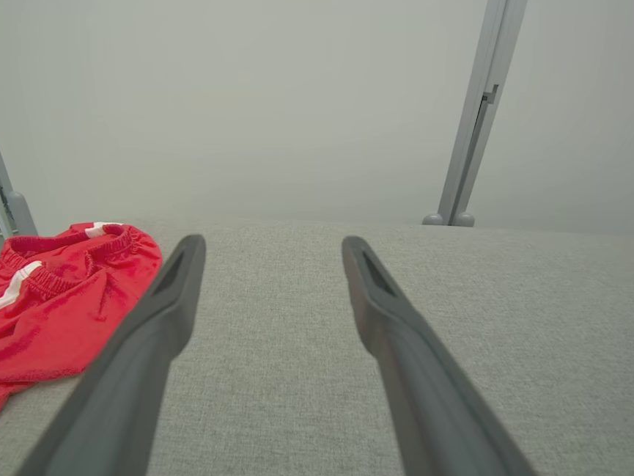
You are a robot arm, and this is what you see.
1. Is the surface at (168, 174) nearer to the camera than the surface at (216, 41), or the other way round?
The surface at (216, 41).
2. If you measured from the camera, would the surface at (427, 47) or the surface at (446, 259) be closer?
It looks like the surface at (446, 259) is nearer.
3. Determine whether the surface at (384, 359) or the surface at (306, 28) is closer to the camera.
the surface at (384, 359)
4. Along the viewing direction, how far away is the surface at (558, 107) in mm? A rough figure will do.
Looks like 678 mm.
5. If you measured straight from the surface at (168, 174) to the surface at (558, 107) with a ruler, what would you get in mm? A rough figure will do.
roughly 776 mm
